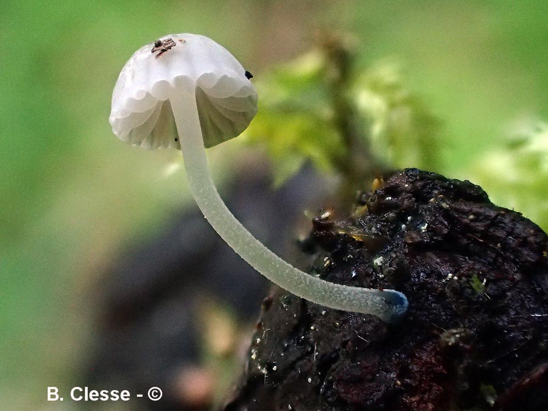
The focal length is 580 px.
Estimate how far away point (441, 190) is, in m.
0.027
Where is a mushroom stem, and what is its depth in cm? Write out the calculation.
Position in the image: (252, 246)
Edges: (170, 101), (391, 321)
Apparent size = sqrt((391 - 170)**2 + (321 - 101)**2) = 312 px
Real size ~ 1.4 cm
Distance = focal length * real size / apparent size = 580 * 1.4 / 312 = 2.6 cm
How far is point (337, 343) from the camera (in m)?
0.026
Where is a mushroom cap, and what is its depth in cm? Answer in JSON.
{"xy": [174, 81], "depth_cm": 2.4}
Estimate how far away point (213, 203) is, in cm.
2.6
